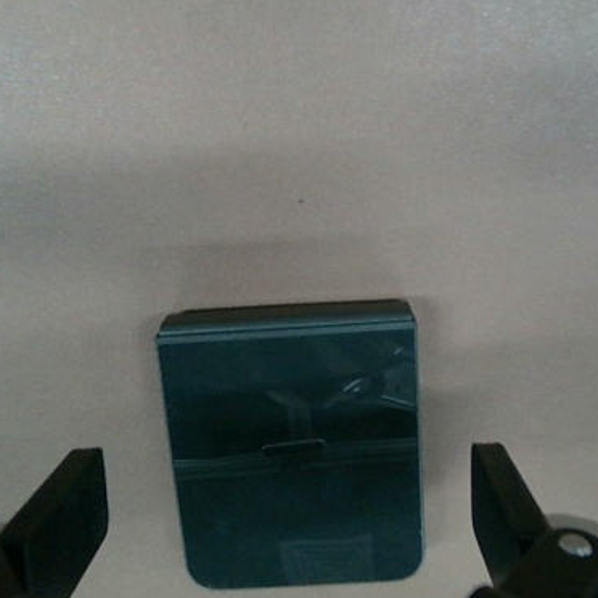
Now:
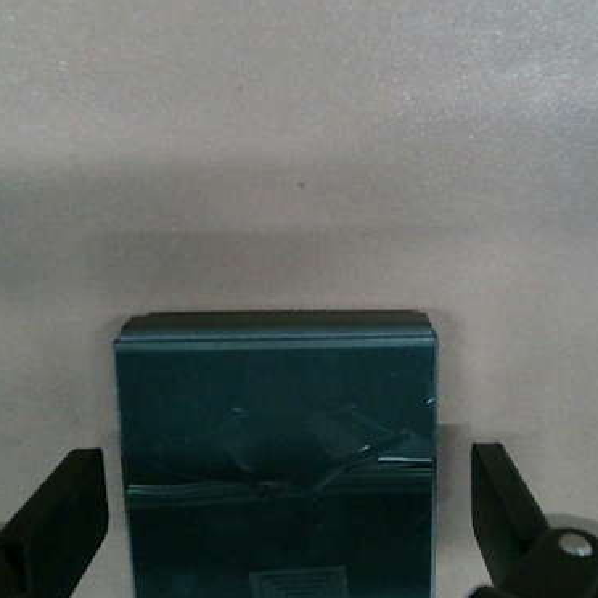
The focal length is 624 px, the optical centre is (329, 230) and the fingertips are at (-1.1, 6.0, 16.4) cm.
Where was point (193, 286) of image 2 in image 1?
[216, 288]
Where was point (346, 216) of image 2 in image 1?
[339, 224]
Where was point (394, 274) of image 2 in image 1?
[380, 270]
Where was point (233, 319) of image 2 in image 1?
[250, 313]
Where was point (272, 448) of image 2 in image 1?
[290, 424]
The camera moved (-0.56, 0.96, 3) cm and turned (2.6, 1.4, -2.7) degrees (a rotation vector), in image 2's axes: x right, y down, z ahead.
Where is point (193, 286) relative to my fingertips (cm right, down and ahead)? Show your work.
Match in image 1: (216, 288)
Lens distortion: small
Corrected for the turn = (216, 288) rotated by (-2.6, -1.4, 2.7) degrees = (196, 311)
Disparity in y = 311 - 286 = 25 px
Pixels from centre = 311 - 230 = 81 px
Depth = (focal length × move down - pixels from centre × move ahead) / disparity = (624 × 0.96 - 81 × 3) / 25 = (599.04 - 243) / 25 = 356.04 / 25 = 14.2 cm
Right of the camera = (x - centre x) × depth / focal length = (193 - 329) × 14.2 / 624 = -3.1 cm
Down from the camera = (y - centre y) × depth / focal length = (286 - 230) × 14.2 / 624 = 1.3 cm
From the fingertips = (right, down, depth) - fingertips = (-3.1, 1.3, 14.2) - (-1.1, 6.0, 16.4) = (-2.0, -4.7, -2.2) cm
Would closing now pinch that exact spot? no
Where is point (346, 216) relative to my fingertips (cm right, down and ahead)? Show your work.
Match in image 1: (339, 224)
Lens distortion: small
Corrected for the turn = (339, 224) rotated by (-2.6, -1.4, 2.7) degrees = (323, 252)
Disparity in y = 252 - 216 = 36 px
Pixels from centre = 252 - 230 = 22 px
Depth = (focal length × move down - pixels from centre × move ahead) / disparity = (624 × 0.96 - 22 × 3) / 36 = (599.04 - 66) / 36 = 533.04 / 36 = 14.8 cm
Right of the camera = (x - centre x) × depth / focal length = (346 - 329) × 14.8 / 624 = 0.4 cm
Down from the camera = (y - centre y) × depth / focal length = (216 - 230) × 14.8 / 624 = -0.3 cm
From the fingertips = (right, down, depth) - fingertips = (0.4, -0.3, 14.8) - (-1.1, 6.0, 16.4) = (1.5, -6.3, -1.6) cm
Would closing now pinch that exact spot? no
